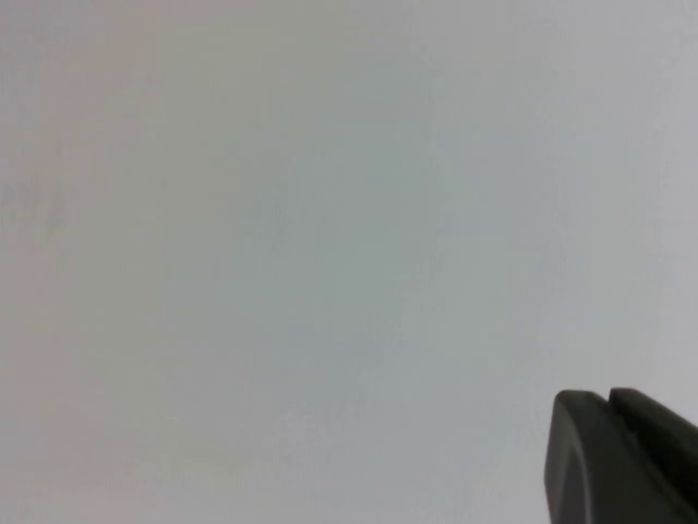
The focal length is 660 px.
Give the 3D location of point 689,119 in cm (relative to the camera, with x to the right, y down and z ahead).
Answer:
(17.7, -7.8, 34.1)

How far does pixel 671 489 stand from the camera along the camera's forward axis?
8.0 cm

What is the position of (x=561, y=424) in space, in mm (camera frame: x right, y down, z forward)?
(35, 25, 107)

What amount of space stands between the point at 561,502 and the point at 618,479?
0.027 meters

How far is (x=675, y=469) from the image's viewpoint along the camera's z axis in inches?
3.43

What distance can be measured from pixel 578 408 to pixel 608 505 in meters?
0.028

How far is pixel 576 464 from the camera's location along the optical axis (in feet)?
0.310

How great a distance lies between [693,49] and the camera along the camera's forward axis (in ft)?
1.106

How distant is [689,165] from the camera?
0.343 m

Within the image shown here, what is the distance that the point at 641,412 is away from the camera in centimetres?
9.9

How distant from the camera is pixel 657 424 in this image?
0.312 ft

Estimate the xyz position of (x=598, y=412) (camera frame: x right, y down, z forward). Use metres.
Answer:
(0.038, 0.021, 0.099)

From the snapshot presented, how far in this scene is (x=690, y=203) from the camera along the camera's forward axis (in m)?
0.344

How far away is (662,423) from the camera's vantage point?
0.095 meters
